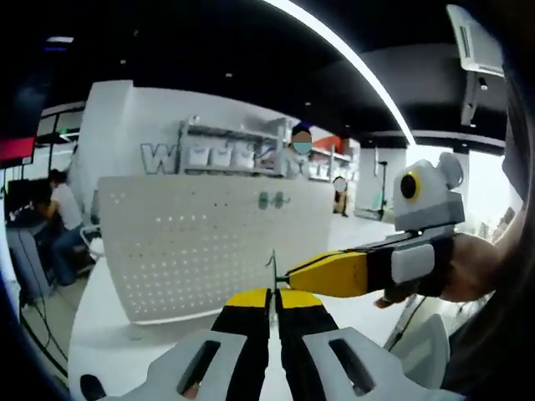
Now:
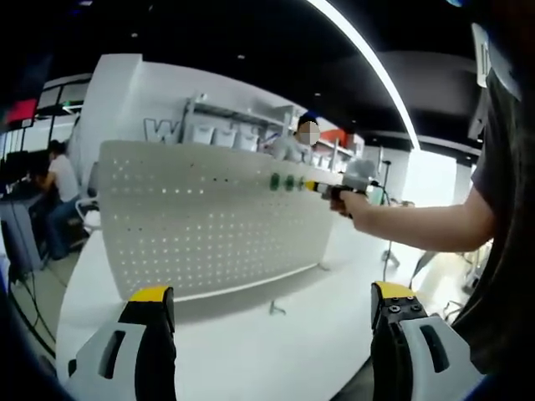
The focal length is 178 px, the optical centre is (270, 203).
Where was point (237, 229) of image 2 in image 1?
[233, 249]
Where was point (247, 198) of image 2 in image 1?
[238, 219]
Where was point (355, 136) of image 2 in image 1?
[351, 140]
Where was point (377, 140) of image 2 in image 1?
[372, 142]
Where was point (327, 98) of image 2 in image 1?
[318, 106]
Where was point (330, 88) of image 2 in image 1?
[320, 96]
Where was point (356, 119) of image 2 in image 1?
[349, 124]
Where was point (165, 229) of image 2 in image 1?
[163, 254]
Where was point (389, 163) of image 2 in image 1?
[385, 163]
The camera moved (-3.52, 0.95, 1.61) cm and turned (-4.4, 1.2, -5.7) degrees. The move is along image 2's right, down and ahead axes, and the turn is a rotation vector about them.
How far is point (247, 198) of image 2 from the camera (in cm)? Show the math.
Same point in image 1: (238, 219)
Lens distortion: small
Without the rotation = (238, 219) rotated by (4.4, -1.2, 5.7) degrees = (233, 202)
Disparity in x = 233 - 247 = -14 px
Pixels from centre = 233 - 270 = -37 px
Depth = (focal length * move right - pixels from centre * move ahead) / disparity = (178 * (-3.52) - (-37) * 1.61) / (-14) = (-626.56 - (-59.57)) / (-14) = -566.99 / (-14) = 40.5 cm
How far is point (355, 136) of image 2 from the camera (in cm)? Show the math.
Same point in image 1: (351, 140)
Lens distortion: too large to triangulate
Estimated depth: about 453.1 cm
